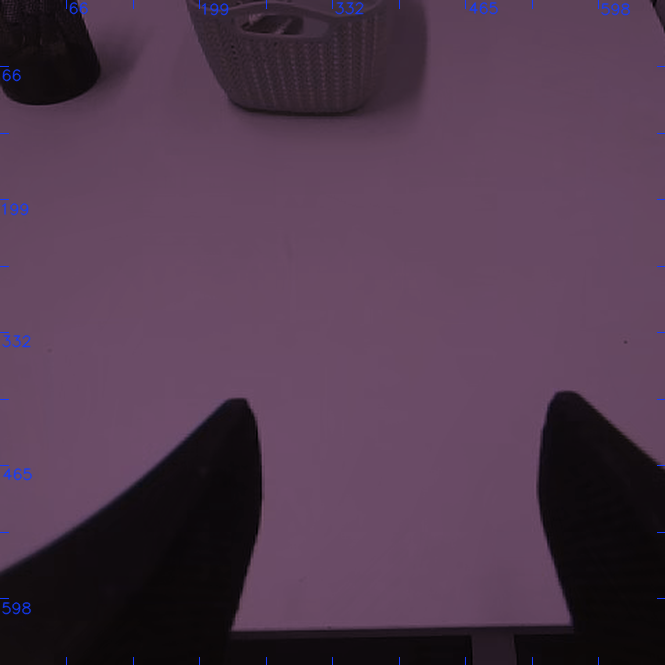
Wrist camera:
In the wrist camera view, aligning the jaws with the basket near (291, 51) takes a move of 7.1 cm to the left and 3.8 cm up.
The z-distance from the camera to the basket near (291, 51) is 47.5 cm.
